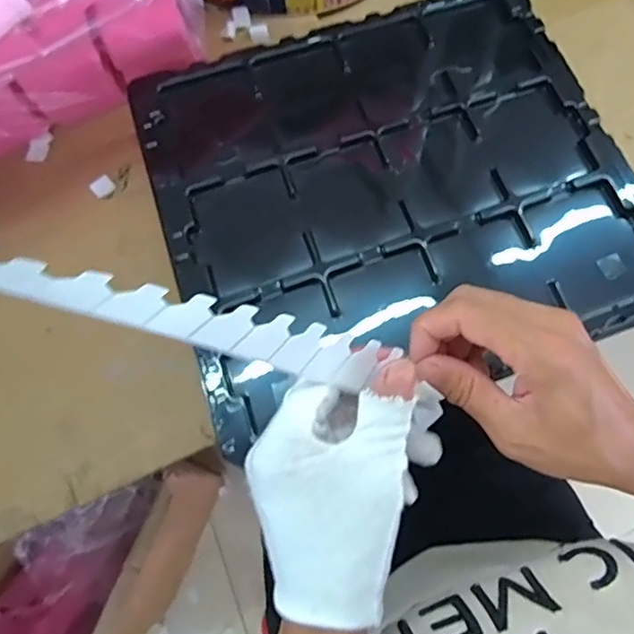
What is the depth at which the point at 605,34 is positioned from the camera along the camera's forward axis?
544 mm

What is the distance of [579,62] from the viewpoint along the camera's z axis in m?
0.54

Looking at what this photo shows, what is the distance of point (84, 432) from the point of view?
0.51 metres

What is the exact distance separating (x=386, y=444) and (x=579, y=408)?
0.09m

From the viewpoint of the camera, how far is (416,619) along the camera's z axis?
0.31 m

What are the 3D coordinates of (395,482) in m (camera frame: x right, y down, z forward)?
(0.038, 0.076, 0.276)

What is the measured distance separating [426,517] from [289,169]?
1.181 ft

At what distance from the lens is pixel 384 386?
28.2 cm

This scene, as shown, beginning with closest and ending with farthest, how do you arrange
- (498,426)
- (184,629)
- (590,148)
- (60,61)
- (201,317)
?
(201,317) → (498,426) → (590,148) → (60,61) → (184,629)

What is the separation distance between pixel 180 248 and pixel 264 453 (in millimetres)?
223

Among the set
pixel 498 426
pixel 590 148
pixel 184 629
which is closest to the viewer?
pixel 498 426

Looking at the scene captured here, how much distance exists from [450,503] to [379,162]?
339 mm

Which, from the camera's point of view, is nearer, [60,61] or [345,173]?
[345,173]

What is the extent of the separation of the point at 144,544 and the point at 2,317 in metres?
0.46

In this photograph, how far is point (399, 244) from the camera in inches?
17.43

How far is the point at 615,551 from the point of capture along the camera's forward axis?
310 millimetres

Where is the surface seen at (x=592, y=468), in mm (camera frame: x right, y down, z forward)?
(137, 74, 283)

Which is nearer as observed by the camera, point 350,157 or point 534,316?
point 534,316

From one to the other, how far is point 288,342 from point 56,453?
1.051 ft

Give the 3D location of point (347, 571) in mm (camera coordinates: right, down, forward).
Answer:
(15, 111, 270)

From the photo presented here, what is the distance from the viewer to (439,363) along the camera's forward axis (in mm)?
308

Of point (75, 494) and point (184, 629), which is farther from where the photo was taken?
point (184, 629)

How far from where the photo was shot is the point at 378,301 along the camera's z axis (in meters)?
0.45
